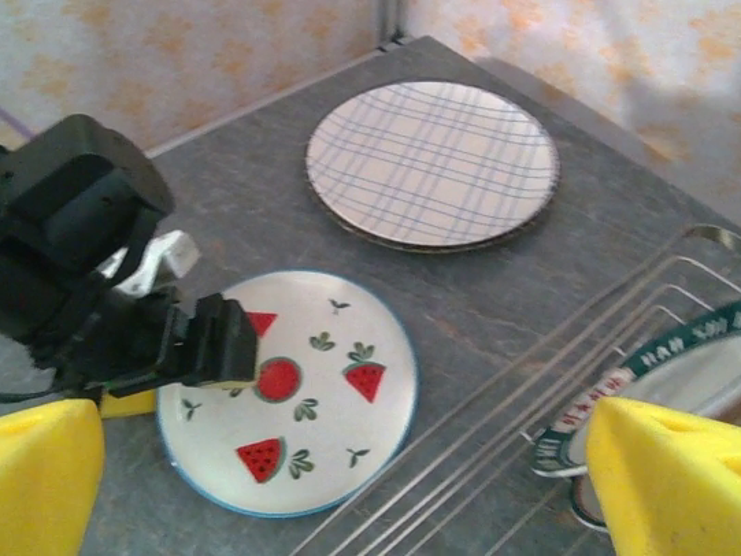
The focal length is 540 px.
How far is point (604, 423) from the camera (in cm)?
8.8
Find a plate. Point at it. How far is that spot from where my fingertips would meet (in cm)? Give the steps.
Where the fingertips would meet: pixel (344, 424), depth ≈ 9.3 cm
Plate: pixel (284, 447), depth ≈ 39.9 cm
Forward = object depth − fingertip depth = 39.9 − 9.3 = 30.6 cm
Right of the fingertips ≈ -4.4 cm
Down from the fingertips ≈ 13.2 cm
Distance = √(forward² + right² + down²) = √(30.6² + (-4.4)² + 13.2²) = 33.6 cm
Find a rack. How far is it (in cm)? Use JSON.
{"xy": [466, 466], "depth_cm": 39.2}
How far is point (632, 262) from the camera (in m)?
0.504
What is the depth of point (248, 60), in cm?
73.1
